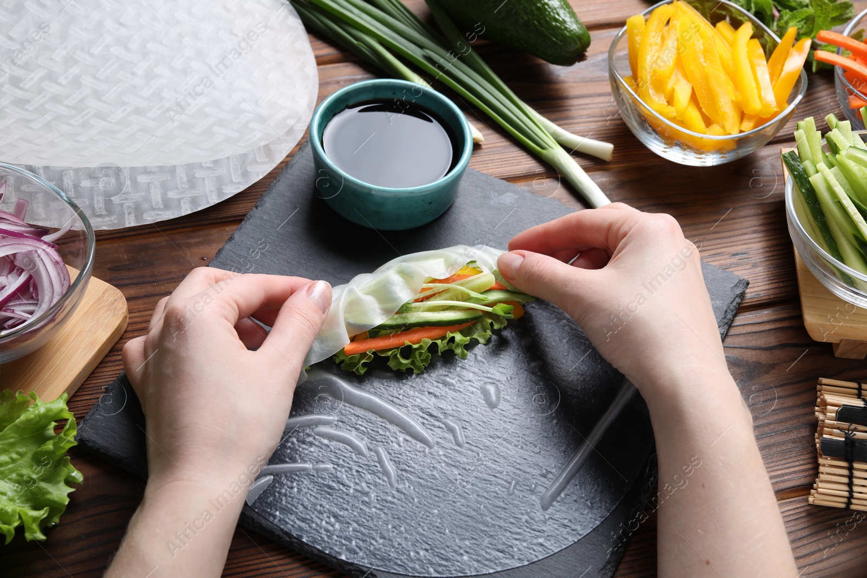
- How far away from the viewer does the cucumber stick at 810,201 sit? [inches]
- roughly 18.7 inches
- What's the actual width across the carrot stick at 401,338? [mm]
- roughly 7 millimetres
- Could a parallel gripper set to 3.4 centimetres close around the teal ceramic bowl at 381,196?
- no
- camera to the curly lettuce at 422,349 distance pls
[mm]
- roughly 450 millimetres
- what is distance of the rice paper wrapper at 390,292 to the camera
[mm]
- roughly 453 millimetres
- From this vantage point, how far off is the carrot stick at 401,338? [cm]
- roughly 45.3 centimetres
